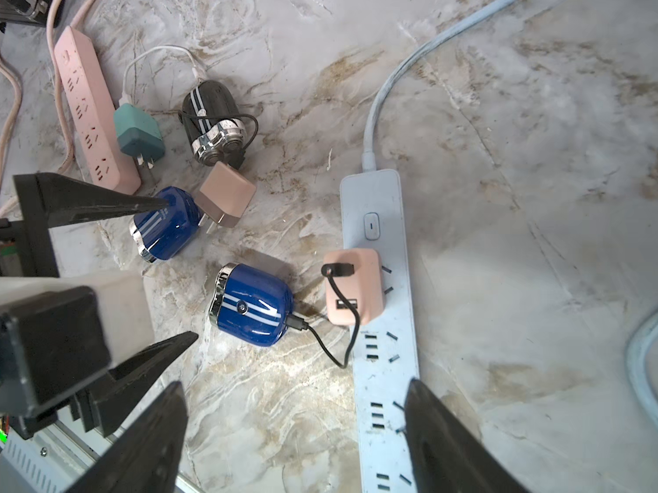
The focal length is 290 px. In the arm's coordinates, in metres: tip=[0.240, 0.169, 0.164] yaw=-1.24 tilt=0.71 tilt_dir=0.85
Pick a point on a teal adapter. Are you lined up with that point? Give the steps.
Teal adapter: at (137, 129)
Going straight down, the gripper lands at: (365, 331)
Error right in the image ≈ -0.221 m
Error up in the image ≈ 0.171 m
Image right, in the arm's axes = (cos(yaw), sin(yaw)) = (cos(-1.24), sin(-1.24)) = (0.325, -0.946)
Image up, in the arm's axes = (-sin(yaw), cos(yaw)) = (0.946, 0.325)
Move = error right × image right + error up × image up = -0.221 × (0.325, -0.946) + 0.171 × (0.946, 0.325) = (0.090, 0.265) m
Goal = tip + move = (0.240, 0.169) + (0.090, 0.265) = (0.330, 0.434) m
Distance to move = √(0.090² + 0.265²) = 0.280 m
Lined up (within 0.02 m)? 0.280 ≥ 0.02, so no
